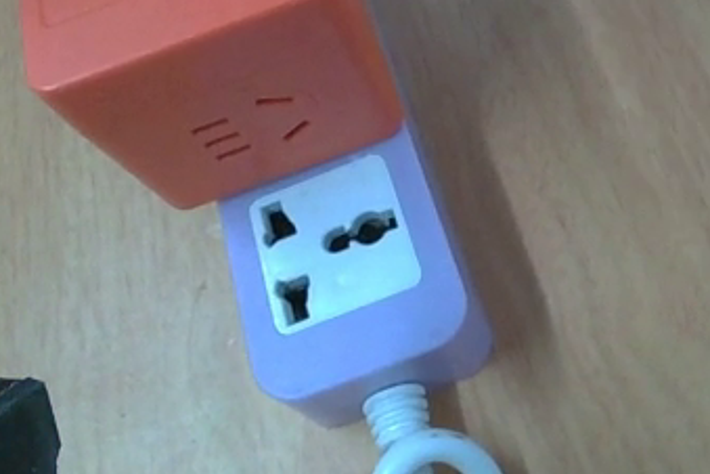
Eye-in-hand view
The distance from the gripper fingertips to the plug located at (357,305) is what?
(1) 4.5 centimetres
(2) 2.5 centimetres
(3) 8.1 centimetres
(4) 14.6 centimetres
3

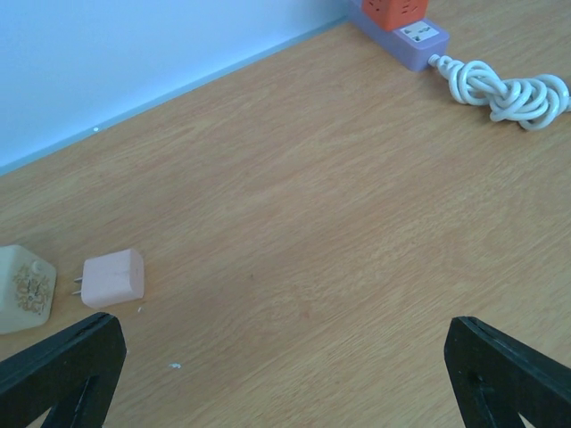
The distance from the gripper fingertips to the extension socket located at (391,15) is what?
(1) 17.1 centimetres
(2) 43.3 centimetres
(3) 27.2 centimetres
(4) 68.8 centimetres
2

